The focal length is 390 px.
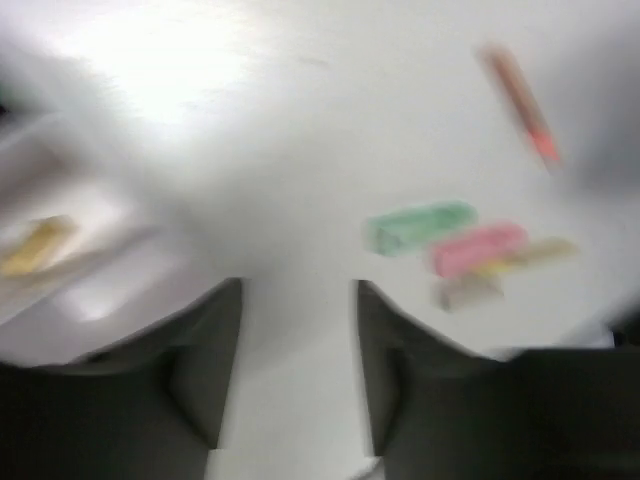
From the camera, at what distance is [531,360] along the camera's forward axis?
1.39 inches

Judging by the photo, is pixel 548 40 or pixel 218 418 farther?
pixel 548 40

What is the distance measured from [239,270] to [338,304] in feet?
0.28

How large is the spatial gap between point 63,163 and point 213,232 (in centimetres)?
9.6

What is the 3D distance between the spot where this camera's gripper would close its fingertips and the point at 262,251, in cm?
13.5

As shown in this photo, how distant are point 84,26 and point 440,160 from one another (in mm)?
249

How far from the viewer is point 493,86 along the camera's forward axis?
0.30 m

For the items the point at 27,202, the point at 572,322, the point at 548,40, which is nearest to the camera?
the point at 27,202

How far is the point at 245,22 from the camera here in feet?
0.78

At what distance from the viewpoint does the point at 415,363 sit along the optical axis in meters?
0.07

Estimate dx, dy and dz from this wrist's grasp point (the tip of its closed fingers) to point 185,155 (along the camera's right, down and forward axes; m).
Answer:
(-0.075, -0.073, 0.099)

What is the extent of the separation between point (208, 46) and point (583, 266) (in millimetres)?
391

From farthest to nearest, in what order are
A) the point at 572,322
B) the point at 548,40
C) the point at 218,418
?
the point at 572,322 > the point at 548,40 > the point at 218,418

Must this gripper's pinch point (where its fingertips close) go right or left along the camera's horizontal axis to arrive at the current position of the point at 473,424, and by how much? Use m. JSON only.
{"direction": "right", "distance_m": 0.025}

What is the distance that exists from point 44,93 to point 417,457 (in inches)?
10.02

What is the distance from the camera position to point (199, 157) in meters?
0.25

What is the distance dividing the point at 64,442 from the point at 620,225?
47.9 cm

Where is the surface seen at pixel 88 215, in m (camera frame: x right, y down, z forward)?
(-0.136, -0.017, 0.237)

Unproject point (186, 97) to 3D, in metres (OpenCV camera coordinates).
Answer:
(-0.077, -0.090, 0.239)

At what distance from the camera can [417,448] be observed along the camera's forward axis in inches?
2.59

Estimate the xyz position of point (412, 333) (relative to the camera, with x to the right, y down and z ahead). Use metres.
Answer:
(0.023, 0.021, 0.091)

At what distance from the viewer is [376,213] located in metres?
0.30

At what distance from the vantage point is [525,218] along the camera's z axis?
346 mm

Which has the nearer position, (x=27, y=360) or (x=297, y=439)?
(x=27, y=360)

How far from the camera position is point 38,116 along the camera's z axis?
8.58 inches

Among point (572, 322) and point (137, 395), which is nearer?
point (137, 395)

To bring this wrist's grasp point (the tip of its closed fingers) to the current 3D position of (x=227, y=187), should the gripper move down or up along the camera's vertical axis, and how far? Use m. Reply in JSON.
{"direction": "up", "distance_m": 0.054}
